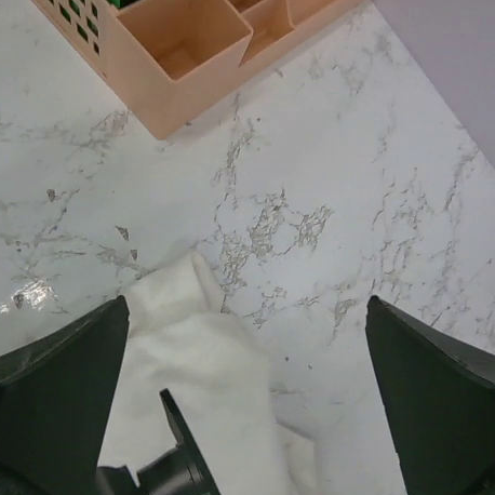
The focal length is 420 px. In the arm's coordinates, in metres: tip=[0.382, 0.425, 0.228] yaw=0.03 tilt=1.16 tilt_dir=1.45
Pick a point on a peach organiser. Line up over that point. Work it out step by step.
Peach organiser: at (189, 55)
Spot straight below the gripper: (171, 341)
Gap right in the image: about 0.007 m
Gap up in the image: about 0.254 m
Image right, in the arm's axes = (cos(yaw), sin(yaw)) = (cos(0.03), sin(0.03)) = (1.000, 0.030)
Image up, in the arm's axes = (-sin(yaw), cos(yaw)) = (-0.030, 1.000)
Move = gap right * image right + gap up * image up = 0.007 * (1.000, 0.030) + 0.254 * (-0.030, 1.000) = (-0.001, 0.254) m
Target = tip + move = (0.382, 0.425) + (-0.001, 0.254) = (0.381, 0.679) m
Length of the move = sqrt((-0.001)^2 + 0.254^2) = 0.254 m
Already lined up (within 0.02 m)? 0.254 >= 0.02, so no
